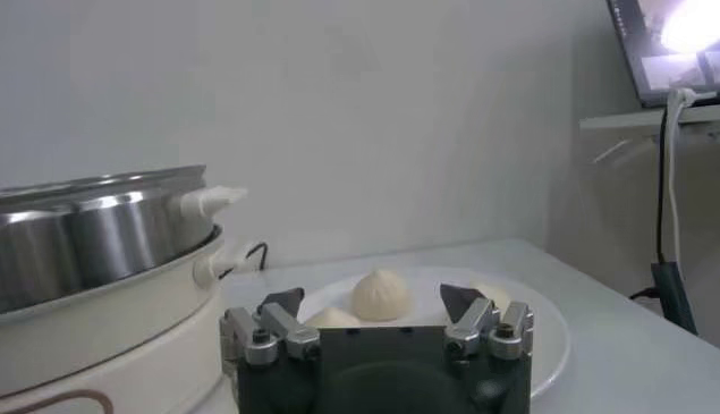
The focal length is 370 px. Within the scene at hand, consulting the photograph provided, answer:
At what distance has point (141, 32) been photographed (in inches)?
24.85

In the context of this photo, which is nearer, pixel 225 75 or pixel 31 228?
pixel 31 228

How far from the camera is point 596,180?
0.744m

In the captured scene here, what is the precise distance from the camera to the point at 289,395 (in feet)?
0.415

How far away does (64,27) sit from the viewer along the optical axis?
62.4 cm

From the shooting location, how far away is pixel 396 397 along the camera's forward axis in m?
0.121

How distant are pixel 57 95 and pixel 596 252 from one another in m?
1.067

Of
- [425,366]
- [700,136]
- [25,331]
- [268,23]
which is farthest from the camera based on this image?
[268,23]

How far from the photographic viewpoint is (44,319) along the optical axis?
0.824ft

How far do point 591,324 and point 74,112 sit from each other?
2.794ft

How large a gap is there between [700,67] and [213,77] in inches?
31.38

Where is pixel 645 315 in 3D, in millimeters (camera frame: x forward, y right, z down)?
(417, 326, 124)

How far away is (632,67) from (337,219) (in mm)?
545

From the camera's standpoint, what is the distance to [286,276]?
0.676m

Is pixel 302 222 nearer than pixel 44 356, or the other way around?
pixel 44 356

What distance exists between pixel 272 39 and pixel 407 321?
51.3 centimetres

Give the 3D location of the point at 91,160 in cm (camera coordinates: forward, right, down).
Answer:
(67.4, -48.5, -8.4)

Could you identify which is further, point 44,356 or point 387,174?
point 387,174

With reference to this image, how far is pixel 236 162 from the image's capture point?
2.241 feet

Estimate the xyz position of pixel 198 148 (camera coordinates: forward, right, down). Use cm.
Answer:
(67.5, -29.0, -10.6)

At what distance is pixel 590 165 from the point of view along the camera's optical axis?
0.737 metres

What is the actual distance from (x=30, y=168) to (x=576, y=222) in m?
1.047

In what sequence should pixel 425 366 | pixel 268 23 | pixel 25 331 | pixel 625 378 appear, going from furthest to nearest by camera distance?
1. pixel 268 23
2. pixel 625 378
3. pixel 25 331
4. pixel 425 366
